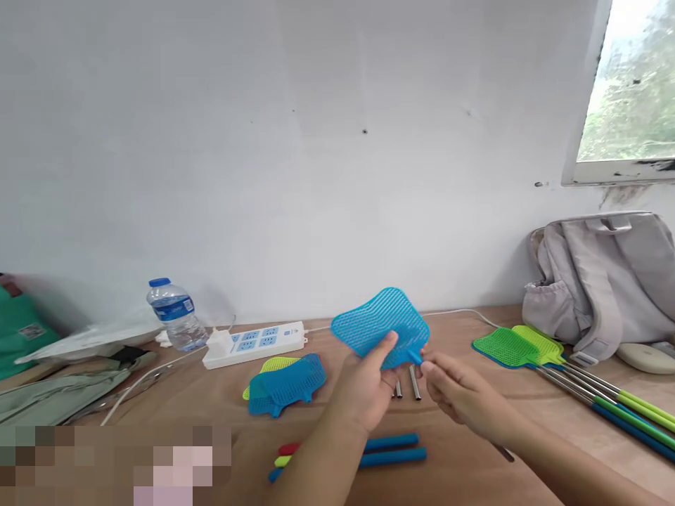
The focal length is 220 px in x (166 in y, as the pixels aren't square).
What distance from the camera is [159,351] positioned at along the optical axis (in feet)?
2.083

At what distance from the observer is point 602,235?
0.398 meters

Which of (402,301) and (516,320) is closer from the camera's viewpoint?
(402,301)

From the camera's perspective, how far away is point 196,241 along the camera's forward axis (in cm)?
65.4

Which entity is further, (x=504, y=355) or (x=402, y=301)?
(x=504, y=355)

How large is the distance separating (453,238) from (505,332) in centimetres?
31.5

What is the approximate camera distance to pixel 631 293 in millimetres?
361

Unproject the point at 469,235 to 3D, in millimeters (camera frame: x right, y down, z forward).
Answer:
(345, -60, 532)

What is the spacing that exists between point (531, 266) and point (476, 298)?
0.198 m

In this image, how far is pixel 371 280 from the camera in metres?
0.602

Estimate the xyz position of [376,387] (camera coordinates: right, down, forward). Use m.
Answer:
(0.039, 0.175, 0.215)

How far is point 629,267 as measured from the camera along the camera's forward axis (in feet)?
1.221

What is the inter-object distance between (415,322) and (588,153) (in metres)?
0.738

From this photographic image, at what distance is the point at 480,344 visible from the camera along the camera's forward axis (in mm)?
431

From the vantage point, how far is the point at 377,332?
255 millimetres

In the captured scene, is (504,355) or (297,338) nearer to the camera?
(504,355)

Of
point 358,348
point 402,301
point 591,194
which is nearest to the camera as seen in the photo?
point 358,348

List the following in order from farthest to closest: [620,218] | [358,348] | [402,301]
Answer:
[620,218], [402,301], [358,348]

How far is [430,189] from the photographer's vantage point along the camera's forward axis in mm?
503

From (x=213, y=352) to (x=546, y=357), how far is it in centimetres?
67.4

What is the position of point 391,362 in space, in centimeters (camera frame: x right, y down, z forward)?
(6.3, 16.7, 24.8)

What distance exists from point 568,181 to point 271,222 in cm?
76.2

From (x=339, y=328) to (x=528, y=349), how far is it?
16.51 inches
